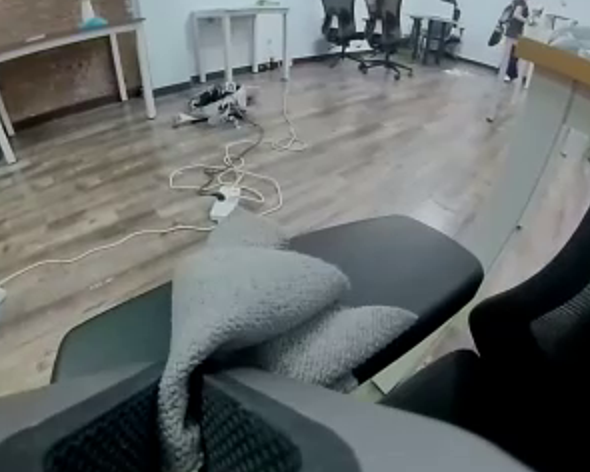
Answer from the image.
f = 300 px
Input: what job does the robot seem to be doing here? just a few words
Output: handling a grey cloth
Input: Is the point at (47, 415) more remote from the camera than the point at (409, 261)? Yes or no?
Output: no
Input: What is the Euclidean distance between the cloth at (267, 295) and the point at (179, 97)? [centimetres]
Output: 281.8
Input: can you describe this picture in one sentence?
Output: it's a view across an office-like room with a wood-look floor, showing a grey cloth draped over a dark padded surface up close, with cables, desks and office chairs beyond it.
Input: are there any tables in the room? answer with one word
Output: yes
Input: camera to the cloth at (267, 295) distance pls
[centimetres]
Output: 11.5
